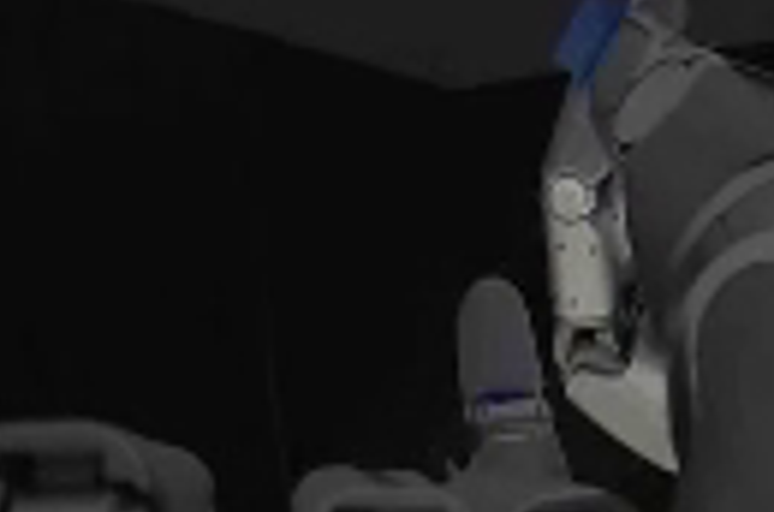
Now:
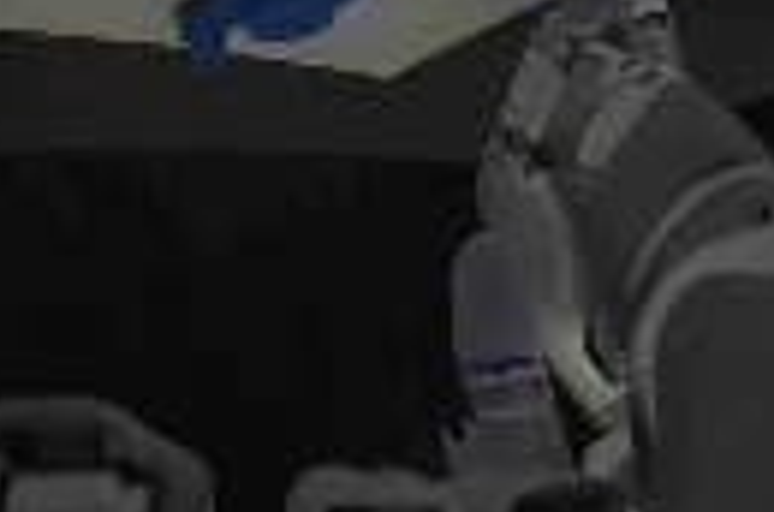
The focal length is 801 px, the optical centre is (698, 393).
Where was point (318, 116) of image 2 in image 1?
out of view
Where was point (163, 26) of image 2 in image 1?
out of view
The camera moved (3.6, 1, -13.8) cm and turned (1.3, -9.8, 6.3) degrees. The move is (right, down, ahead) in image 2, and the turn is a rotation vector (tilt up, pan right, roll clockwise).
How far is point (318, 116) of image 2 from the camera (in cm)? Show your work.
Match in image 1: out of view, so can't triangulate
Depth by eye ≈ 46.3 cm
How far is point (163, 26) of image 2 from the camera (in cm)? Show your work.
Match in image 1: out of view, so can't triangulate
Depth by eye ≈ 27.0 cm
